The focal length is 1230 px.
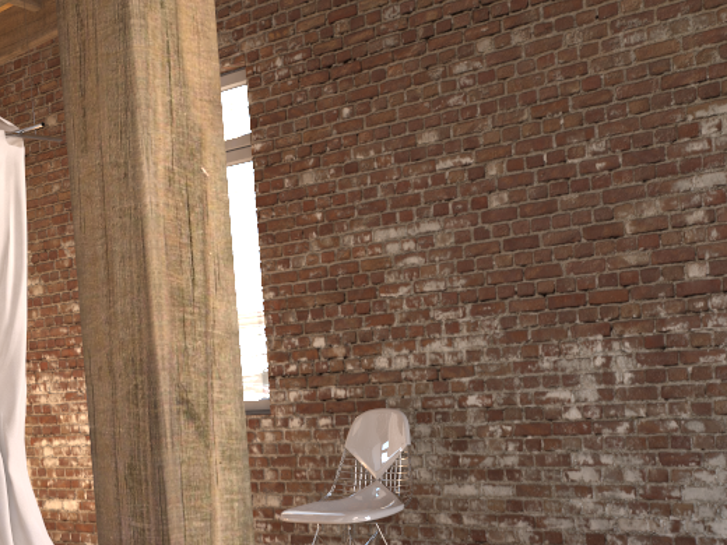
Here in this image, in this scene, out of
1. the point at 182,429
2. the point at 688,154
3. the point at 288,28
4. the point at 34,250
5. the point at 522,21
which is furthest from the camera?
the point at 34,250

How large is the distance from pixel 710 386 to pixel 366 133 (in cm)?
203

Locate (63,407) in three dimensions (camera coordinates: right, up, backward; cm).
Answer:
(-183, -82, -739)

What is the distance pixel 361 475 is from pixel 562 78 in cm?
196

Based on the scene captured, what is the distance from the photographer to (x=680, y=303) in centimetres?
489

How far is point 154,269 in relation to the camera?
115 inches

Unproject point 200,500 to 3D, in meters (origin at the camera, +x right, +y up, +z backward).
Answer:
(-0.39, -0.56, -2.95)

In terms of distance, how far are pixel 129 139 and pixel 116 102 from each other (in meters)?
0.10

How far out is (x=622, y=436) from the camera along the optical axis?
5.03m

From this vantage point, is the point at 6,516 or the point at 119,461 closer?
the point at 119,461

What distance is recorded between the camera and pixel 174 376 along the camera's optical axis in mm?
2930

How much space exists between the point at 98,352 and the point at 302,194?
3.18 metres

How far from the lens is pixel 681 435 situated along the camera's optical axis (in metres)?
4.87

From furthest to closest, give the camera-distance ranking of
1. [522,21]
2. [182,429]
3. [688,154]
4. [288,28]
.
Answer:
1. [288,28]
2. [522,21]
3. [688,154]
4. [182,429]

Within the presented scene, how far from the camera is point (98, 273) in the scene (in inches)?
119

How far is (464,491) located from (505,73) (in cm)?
183

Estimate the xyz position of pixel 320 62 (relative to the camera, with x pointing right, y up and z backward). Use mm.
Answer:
(-216, 1004, -6078)

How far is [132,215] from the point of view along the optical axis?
295 centimetres

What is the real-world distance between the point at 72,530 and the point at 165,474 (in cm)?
478

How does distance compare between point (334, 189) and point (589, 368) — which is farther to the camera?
point (334, 189)

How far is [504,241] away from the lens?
540cm

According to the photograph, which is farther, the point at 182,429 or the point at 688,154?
the point at 688,154

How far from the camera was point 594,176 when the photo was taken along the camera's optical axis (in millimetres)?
5133
